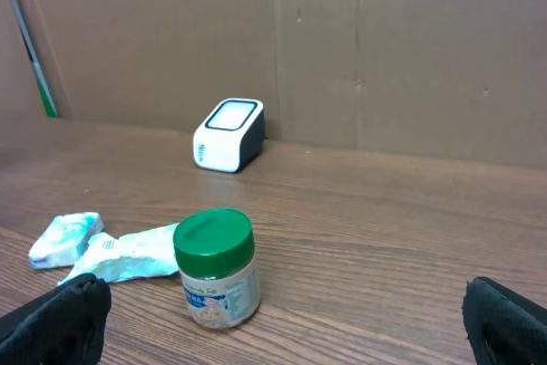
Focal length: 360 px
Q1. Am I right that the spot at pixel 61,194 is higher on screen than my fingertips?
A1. yes

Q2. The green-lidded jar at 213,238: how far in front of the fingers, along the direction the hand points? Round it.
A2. 17 centimeters

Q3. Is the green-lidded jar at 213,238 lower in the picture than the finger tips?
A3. no

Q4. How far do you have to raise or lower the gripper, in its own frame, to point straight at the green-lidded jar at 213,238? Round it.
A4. 11 centimeters down

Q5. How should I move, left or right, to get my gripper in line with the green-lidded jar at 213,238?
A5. left

